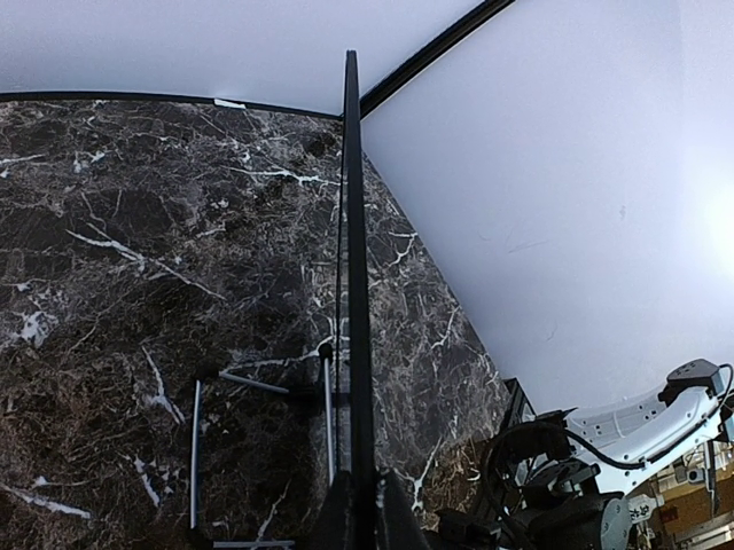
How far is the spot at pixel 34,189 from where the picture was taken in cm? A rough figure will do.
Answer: around 26 cm
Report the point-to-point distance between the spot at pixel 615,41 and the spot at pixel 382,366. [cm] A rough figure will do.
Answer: around 76 cm
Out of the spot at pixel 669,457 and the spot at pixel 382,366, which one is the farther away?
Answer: the spot at pixel 382,366
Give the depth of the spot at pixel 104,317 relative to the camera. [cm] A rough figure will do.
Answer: around 27 cm
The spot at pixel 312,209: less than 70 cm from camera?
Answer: yes
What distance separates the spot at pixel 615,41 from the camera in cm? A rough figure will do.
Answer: around 57 cm
